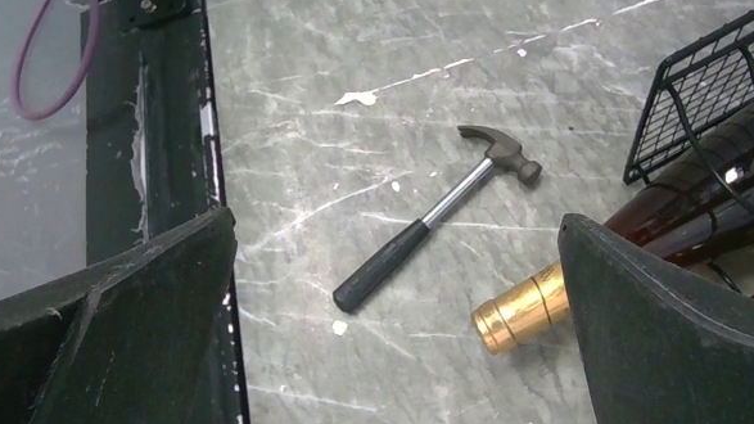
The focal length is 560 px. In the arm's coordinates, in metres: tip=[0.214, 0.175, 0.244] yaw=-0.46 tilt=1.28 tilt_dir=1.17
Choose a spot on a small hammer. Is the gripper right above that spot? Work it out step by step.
Small hammer: at (505, 156)
Going straight down, the gripper lands at: (471, 317)
Error right in the image ≈ 0.024 m
Error up in the image ≈ 0.111 m
Image right, in the arm's axes = (cos(yaw), sin(yaw)) = (cos(-0.46), sin(-0.46)) = (0.896, -0.444)
Image up, in the arm's axes = (-sin(yaw), cos(yaw)) = (0.444, 0.896)
Move = error right · image right + error up · image up = 0.024 · (0.896, -0.444) + 0.111 · (0.444, 0.896) = (0.071, 0.089) m
Goal = tip + move = (0.214, 0.175) + (0.071, 0.089) = (0.285, 0.264) m
Length of the move = √(0.071² + 0.089²) = 0.114 m
Lined up (within 0.02 m)? 0.114 ≥ 0.02, so no
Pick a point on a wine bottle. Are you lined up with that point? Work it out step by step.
Wine bottle: at (667, 220)
Going straight down, the gripper lands at: (471, 317)
Error right in the image ≈ 0.112 m
Error up in the image ≈ 0.047 m
Image right, in the arm's axes = (cos(yaw), sin(yaw)) = (cos(-0.46), sin(-0.46)) = (0.896, -0.444)
Image up, in the arm's axes = (-sin(yaw), cos(yaw)) = (0.444, 0.896)
Move = error right · image right + error up · image up = 0.112 · (0.896, -0.444) + 0.047 · (0.444, 0.896) = (0.121, -0.008) m
Goal = tip + move = (0.214, 0.175) + (0.121, -0.008) = (0.335, 0.167) m
Length of the move = √(0.121² + (-0.008)²) = 0.121 m
Lined up (within 0.02 m)? 0.121 ≥ 0.02, so no
